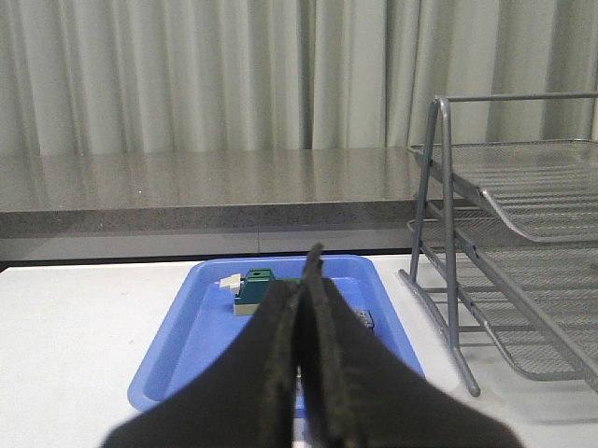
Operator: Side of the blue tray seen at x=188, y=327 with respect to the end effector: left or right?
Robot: From what I can see, left.
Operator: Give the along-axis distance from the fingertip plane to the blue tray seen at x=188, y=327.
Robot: 352mm ahead.
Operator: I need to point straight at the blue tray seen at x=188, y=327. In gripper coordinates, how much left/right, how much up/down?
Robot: Move the gripper 123mm to the left and 244mm down.
